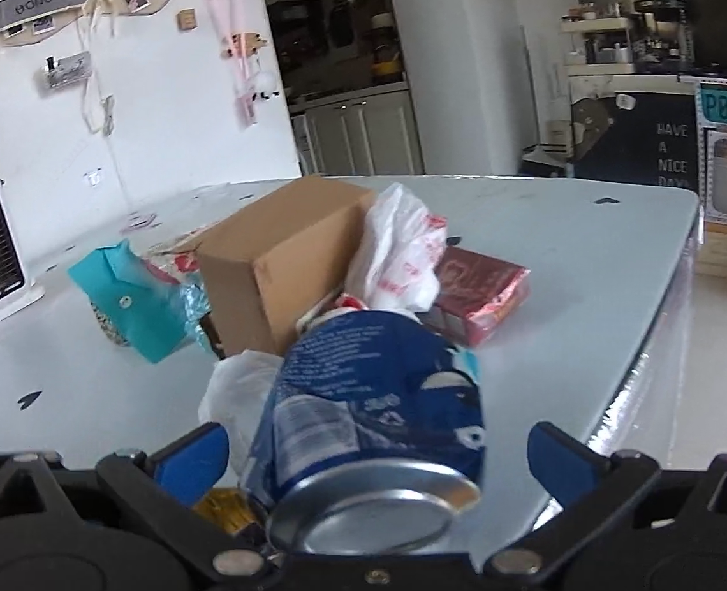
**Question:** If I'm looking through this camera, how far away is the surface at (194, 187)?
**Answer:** Roughly 4.2 ft

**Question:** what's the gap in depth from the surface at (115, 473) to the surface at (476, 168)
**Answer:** Roughly 7.2 ft

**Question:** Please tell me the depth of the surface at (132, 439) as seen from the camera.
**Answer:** Roughly 0.8 ft

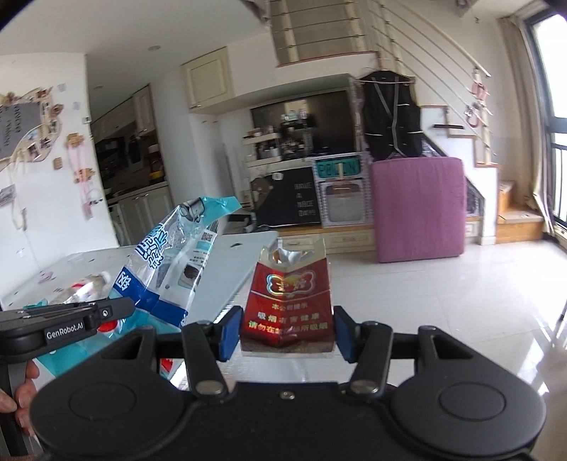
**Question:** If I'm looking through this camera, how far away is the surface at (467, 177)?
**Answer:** Roughly 5.5 ft

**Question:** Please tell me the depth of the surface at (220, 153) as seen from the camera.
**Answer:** Roughly 8.2 ft

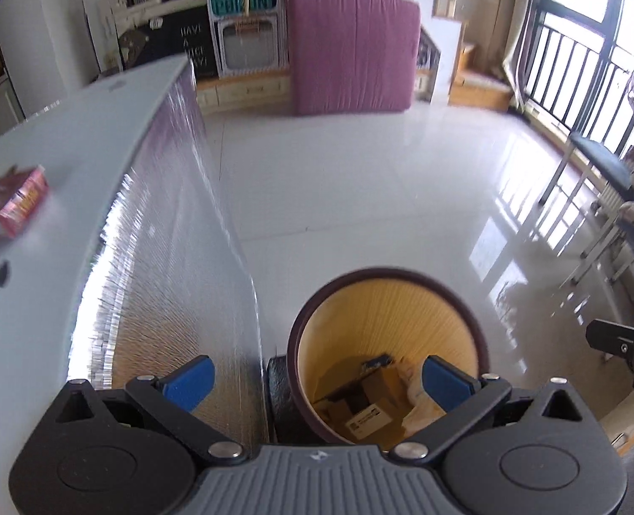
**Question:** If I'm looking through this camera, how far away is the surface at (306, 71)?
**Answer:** Roughly 4.9 ft

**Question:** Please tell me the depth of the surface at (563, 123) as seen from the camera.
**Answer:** Roughly 5.5 ft

